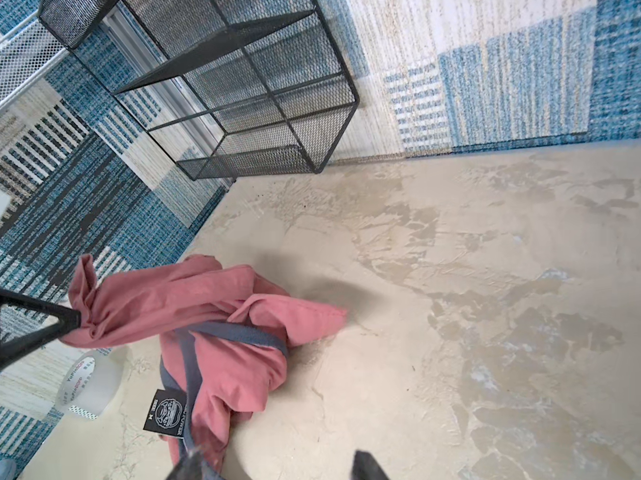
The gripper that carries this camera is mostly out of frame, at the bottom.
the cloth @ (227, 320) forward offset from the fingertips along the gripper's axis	23.3 cm.
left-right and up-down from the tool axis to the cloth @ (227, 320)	Left by 4.7 cm, down by 10.0 cm.
